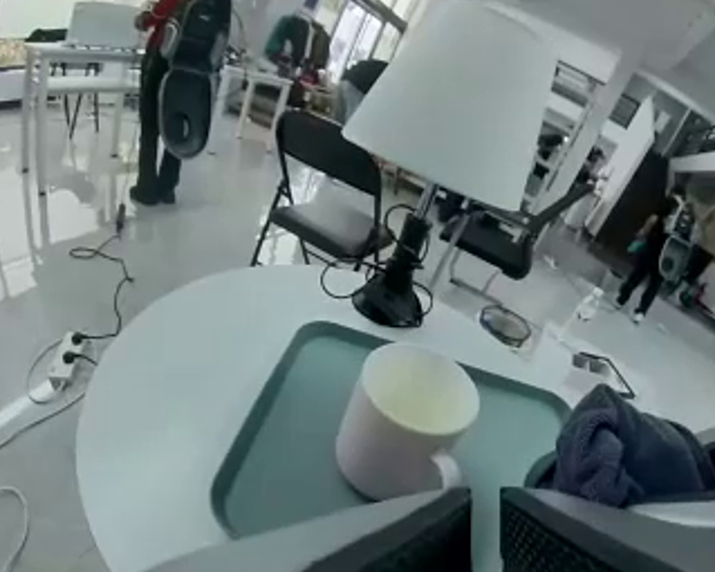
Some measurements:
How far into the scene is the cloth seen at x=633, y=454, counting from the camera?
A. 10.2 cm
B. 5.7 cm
A.
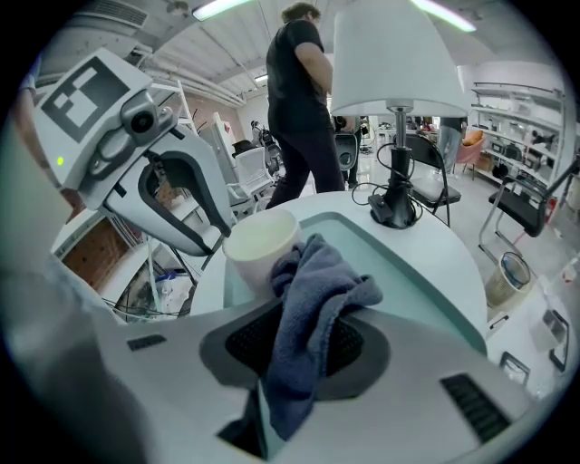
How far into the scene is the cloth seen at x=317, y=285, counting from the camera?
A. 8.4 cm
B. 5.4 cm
A.
